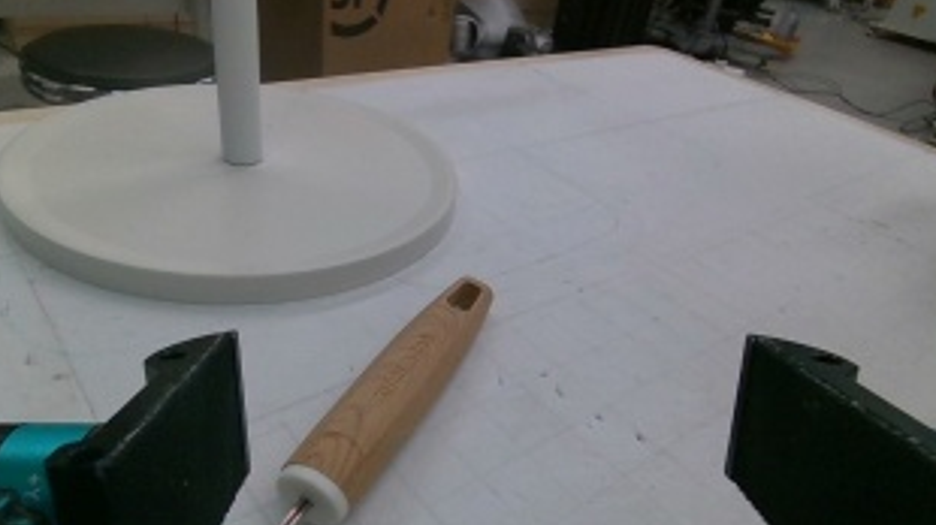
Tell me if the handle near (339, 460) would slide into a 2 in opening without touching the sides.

Yes

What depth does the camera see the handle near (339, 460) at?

It's about 17.0 cm away.

